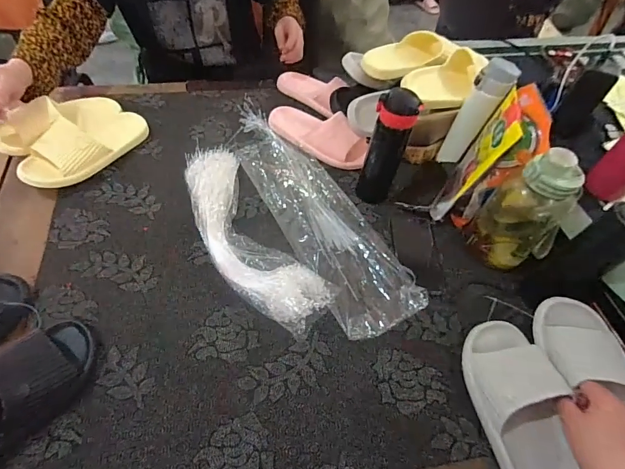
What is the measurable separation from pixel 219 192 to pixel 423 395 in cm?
48.2

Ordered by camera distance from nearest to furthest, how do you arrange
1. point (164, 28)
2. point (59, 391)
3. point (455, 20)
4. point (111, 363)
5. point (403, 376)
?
1. point (59, 391)
2. point (111, 363)
3. point (403, 376)
4. point (164, 28)
5. point (455, 20)

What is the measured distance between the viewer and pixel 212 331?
562 mm

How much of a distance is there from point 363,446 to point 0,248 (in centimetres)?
65.6

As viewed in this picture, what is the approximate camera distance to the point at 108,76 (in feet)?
6.348

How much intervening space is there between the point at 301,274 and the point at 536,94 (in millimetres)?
516

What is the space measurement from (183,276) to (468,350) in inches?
17.88

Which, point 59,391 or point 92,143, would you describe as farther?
point 92,143

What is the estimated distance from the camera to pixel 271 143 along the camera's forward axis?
32.74 inches

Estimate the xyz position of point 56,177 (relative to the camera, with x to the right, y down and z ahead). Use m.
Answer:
(-0.477, -0.106, 0.669)

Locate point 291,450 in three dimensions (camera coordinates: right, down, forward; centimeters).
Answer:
(-2.9, 27.9, 47.7)

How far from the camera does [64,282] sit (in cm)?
57.3

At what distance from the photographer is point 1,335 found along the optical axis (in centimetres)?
48.6

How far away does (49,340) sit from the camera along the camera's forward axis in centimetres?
49.2

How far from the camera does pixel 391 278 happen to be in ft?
2.136

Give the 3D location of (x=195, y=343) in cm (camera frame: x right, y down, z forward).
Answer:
(-17.7, 16.3, 54.8)

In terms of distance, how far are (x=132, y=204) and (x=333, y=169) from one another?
41.3cm

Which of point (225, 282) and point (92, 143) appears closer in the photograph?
point (225, 282)

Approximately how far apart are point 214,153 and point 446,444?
63.2cm

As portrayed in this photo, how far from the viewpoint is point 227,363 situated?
53.6 cm

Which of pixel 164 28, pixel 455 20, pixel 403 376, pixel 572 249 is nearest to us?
pixel 403 376

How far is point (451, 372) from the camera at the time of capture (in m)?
0.568

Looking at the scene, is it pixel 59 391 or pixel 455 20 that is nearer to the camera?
pixel 59 391
